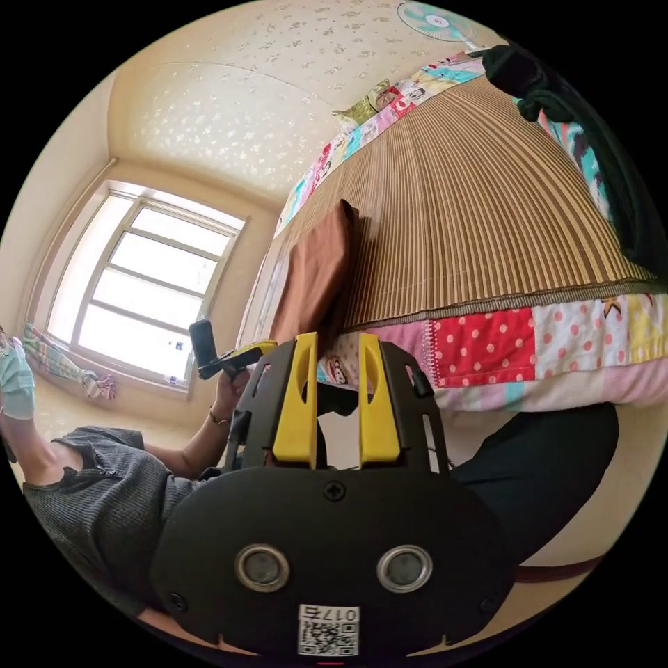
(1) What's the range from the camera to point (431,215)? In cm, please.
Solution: 26.5
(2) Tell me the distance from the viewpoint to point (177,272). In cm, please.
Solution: 163.9
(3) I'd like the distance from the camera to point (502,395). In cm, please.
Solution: 16.0
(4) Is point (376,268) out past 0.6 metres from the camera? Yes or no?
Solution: No.
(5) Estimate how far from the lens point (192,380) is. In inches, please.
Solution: 62.0
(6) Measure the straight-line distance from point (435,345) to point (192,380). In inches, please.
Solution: 81.0
